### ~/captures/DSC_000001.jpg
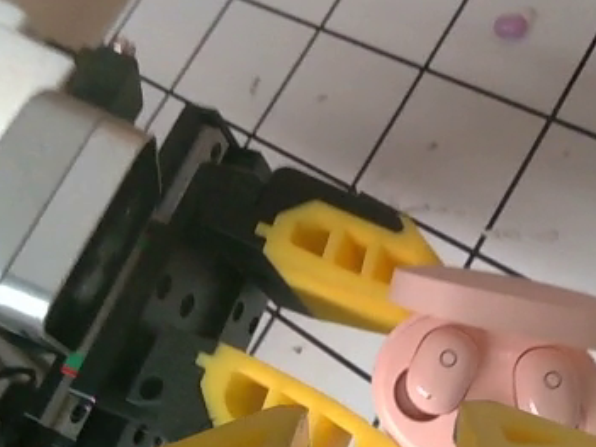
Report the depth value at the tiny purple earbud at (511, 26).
435 millimetres
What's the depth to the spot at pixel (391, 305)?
180 millimetres
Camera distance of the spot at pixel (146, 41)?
605 millimetres
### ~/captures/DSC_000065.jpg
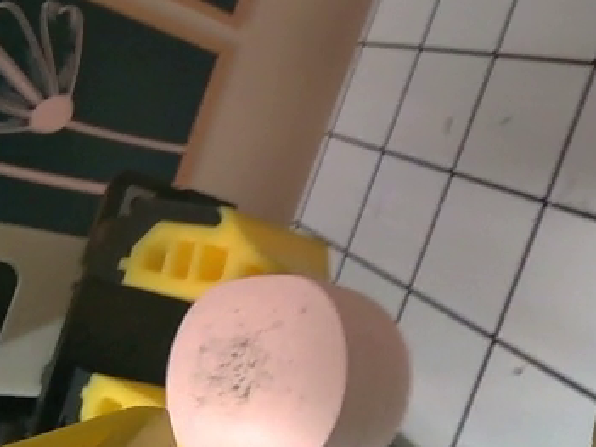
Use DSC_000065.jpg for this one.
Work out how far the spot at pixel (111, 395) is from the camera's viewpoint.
185 millimetres
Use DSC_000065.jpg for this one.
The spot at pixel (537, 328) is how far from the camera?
425 millimetres
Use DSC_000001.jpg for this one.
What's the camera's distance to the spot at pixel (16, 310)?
115 millimetres
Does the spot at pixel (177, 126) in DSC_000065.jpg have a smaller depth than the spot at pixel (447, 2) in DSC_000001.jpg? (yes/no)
No
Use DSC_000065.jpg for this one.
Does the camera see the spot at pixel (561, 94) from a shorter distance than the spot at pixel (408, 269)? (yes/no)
Yes
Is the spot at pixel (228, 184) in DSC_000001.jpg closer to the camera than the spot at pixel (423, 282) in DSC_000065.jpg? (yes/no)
Yes
